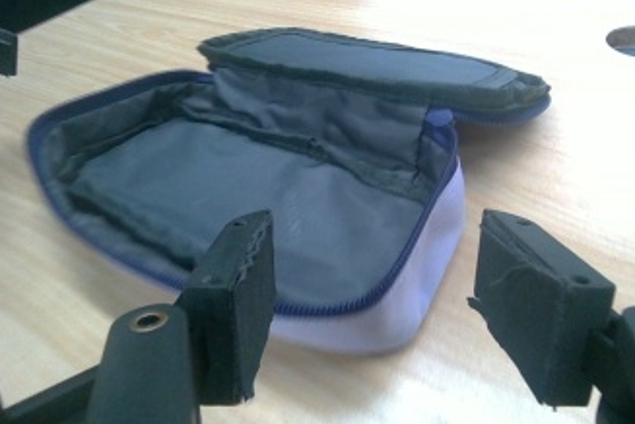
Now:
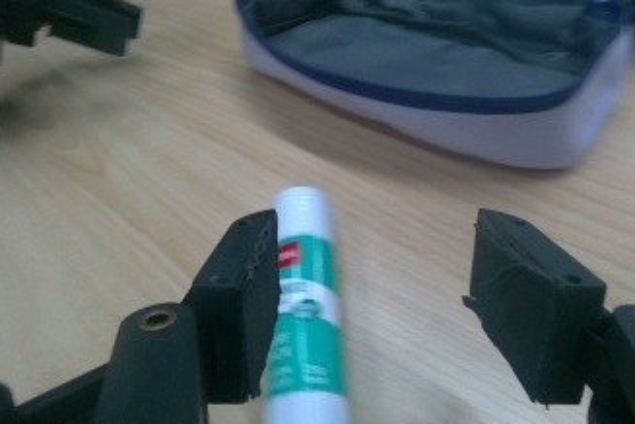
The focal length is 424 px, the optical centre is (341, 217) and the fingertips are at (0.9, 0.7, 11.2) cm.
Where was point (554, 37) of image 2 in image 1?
[399, 156]
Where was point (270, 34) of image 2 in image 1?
[93, 155]
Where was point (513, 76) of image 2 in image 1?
[356, 209]
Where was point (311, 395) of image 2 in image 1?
out of view
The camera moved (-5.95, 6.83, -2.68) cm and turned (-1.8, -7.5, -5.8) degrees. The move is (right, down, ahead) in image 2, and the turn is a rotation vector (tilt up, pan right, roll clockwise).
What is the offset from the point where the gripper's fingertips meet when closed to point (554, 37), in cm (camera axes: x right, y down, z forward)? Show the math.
Same point in image 1: (399, 156)
Lens distortion: small
With the camera's turn undone = (399, 156) rotated by (1.8, 7.5, 5.8) degrees = (464, 150)
Disparity in y = 150 - 37 = 113 px
Pixels from centre = 150 - 217 = -67 px
Depth = (focal length * move down - pixels from centre * move ahead) / disparity = (424 * 6.83 - (-67) * (-2.68)) / 113 = (2895.92 - 179.56) / 113 = 2716.36 / 113 = 24.0 cm
Right of the camera ≈ 12.2 cm
Down from the camera ≈ -10.3 cm
Offset = (right, down, depth) - fingertips = (12.2, -10.3, 24.0) - (0.9, 0.7, 11.2) = (11.3, -11.0, 12.8) cm
Between the fingers? no
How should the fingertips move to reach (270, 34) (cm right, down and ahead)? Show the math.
Same point in image 1: (93, 155)
Lens distortion: small
With the camera's turn undone = (93, 155) rotated by (1.8, 7.5, 5.8) degrees = (169, 125)
Disparity in x = 169 - 270 = -101 px
Pixels from centre = 169 - 341 = -172 px
Depth = (focal length * move right - pixels from centre * move ahead) / disparity = (424 * (-5.95) - (-172) * (-2.68)) / (-101) = (-2522.8 - 460.96) / (-101) = -2983.76 / (-101) = 29.5 cm
Right of the camera = (x - centre x) * depth / focal length = (270 - 341) * 29.5 / 424 = -4.9 cm
Down from the camera = (y - centre y) * depth / focal length = (34 - 217) * 29.5 / 424 = -12.7 cm
Offset = (right, down, depth) - fingertips = (-4.9, -12.7, 29.5) - (0.9, 0.7, 11.2) = (-5.8, -13.4, 18.3) cm
Between the fingers? no
